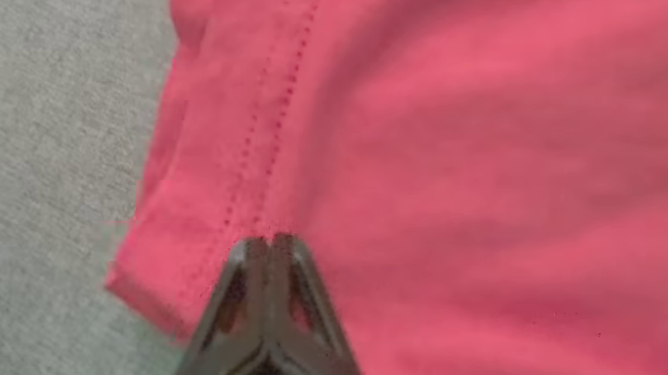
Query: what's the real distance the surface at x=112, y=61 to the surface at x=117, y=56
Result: about 0.002 m
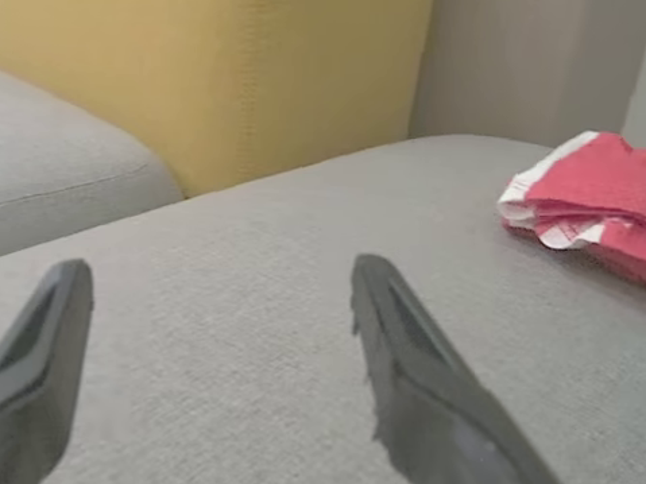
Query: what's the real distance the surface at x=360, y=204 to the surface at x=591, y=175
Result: about 0.134 m
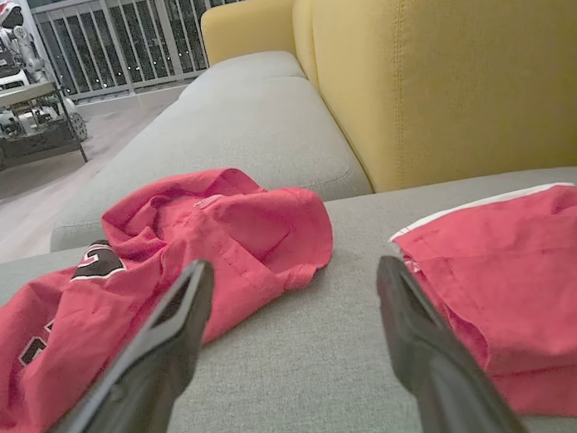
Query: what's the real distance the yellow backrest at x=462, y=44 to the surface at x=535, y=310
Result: about 0.376 m
